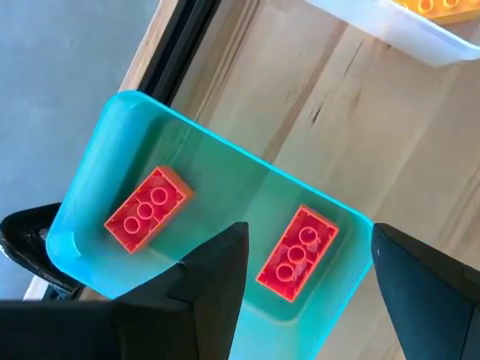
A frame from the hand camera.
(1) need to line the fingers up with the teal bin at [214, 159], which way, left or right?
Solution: left
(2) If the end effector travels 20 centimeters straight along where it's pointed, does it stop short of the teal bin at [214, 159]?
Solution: no
